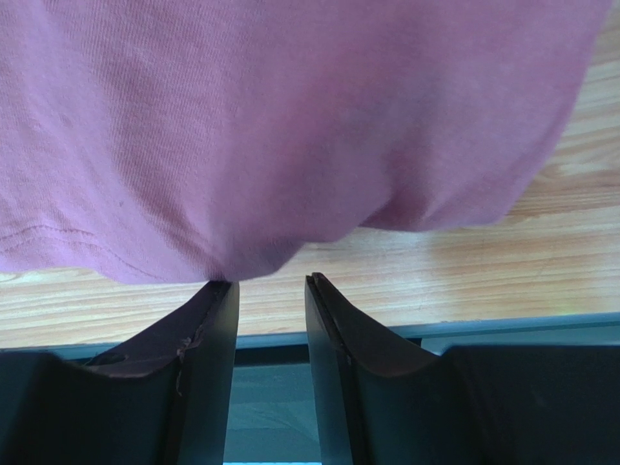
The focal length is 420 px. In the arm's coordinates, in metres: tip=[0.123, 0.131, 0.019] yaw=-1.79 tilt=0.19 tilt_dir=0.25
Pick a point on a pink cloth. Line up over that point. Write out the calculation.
Pink cloth: at (143, 139)
Where the gripper would land: (269, 278)
Offset right in the picture ≈ -0.035 m
Offset up in the picture ≈ 0.055 m
Picture right, in the arm's axes = (cos(yaw), sin(yaw)) = (cos(-1.79), sin(-1.79)) = (-0.217, -0.976)
Picture up, in the arm's axes = (-sin(yaw), cos(yaw)) = (0.976, -0.217)
Move = offset right × picture right + offset up × picture up = -0.035 × (-0.217, -0.976) + 0.055 × (0.976, -0.217) = (0.061, 0.022) m
New position = tip + move = (0.123, 0.131) + (0.061, 0.022) = (0.184, 0.153) m
Distance to move = √(0.061² + 0.022²) = 0.065 m
Lined up already (within 0.02 m)? 0.065 ≥ 0.02, so no
